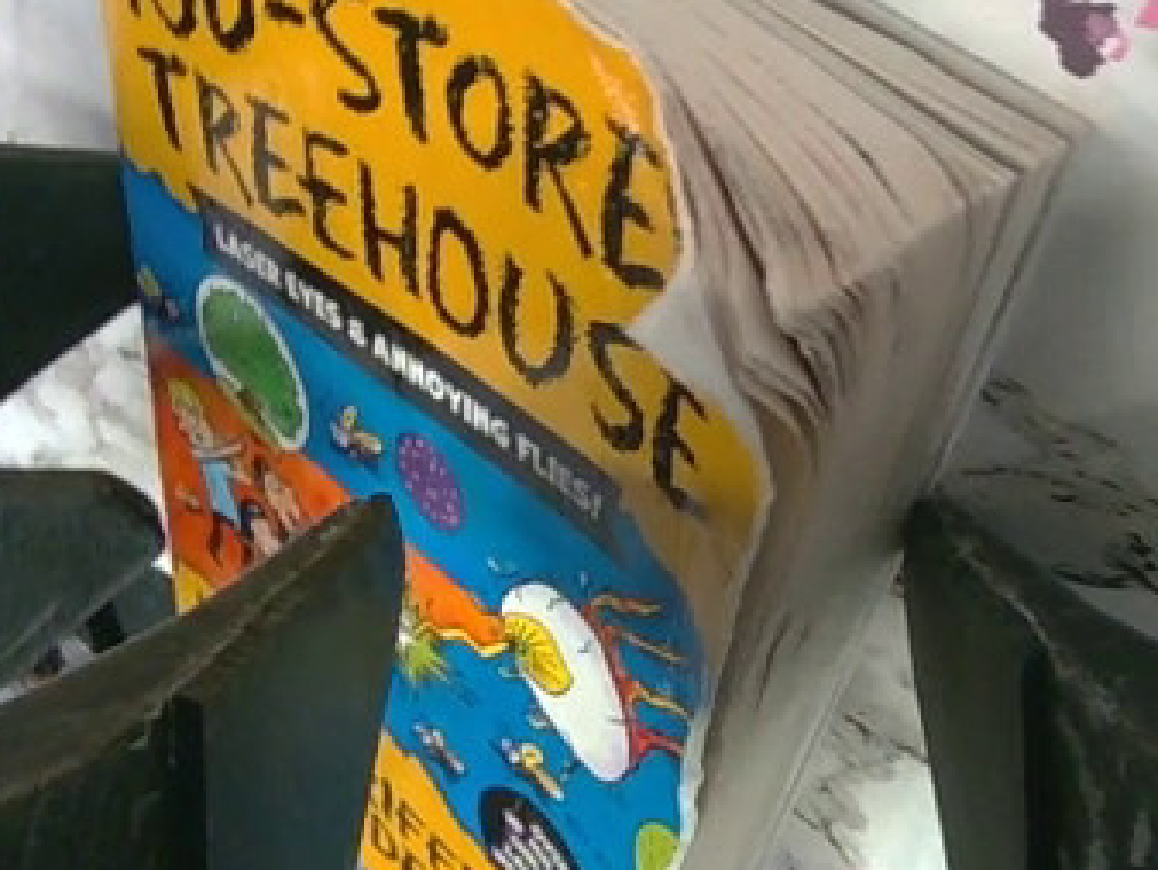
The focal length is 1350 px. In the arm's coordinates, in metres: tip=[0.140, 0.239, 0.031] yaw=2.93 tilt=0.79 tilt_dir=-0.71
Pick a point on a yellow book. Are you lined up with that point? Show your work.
Yellow book: at (561, 228)
Where the gripper would land if it went straight down: (652, 537)
Gap right in the picture ~ -0.003 m
Gap up in the picture ~ 0.038 m
Picture right, in the arm's axes = (cos(yaw), sin(yaw)) = (cos(2.93), sin(2.93)) = (-0.978, 0.210)
Picture up, in the arm's axes = (-sin(yaw), cos(yaw)) = (-0.210, -0.978)
Move = gap right * picture right + gap up * picture up = -0.003 * (-0.978, 0.210) + 0.038 * (-0.210, -0.978) = (-0.005, -0.038) m
New position = tip + move = (0.140, 0.239) + (-0.005, -0.038) = (0.135, 0.201) m
Length of the move = sqrt((-0.005)**2 + (-0.038)**2) = 0.038 m
Lined up (within 0.02 m)? 0.038 >= 0.02, so no
